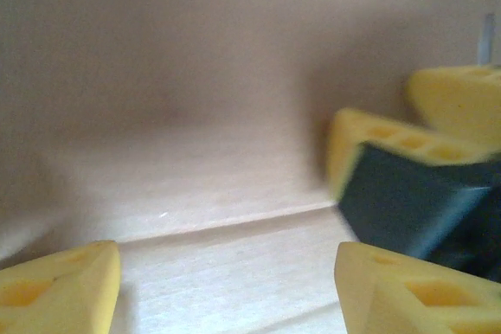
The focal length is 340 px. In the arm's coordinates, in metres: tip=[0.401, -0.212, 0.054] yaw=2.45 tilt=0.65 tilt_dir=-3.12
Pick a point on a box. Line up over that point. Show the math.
Box: at (207, 222)
Going straight down, the gripper lands at: (172, 218)
Error right in the image ≈ 0.015 m
Error up in the image ≈ -0.004 m
Image right, in the arm's axes = (cos(yaw), sin(yaw)) = (cos(2.45), sin(2.45)) = (-0.770, 0.638)
Image up, in the arm's axes = (-sin(yaw), cos(yaw)) = (-0.638, -0.770)
Move = error right × image right + error up × image up = 0.015 × (-0.770, 0.638) + (-0.004) × (-0.638, -0.770) = (-0.009, 0.013) m
Goal = tip + move = (0.401, -0.212) + (-0.009, 0.013) = (0.392, -0.199) m
Distance to move = √((-0.009)² + 0.013²) = 0.016 m
Already lined up (within 0.02 m)? 0.016 < 0.02, so yes
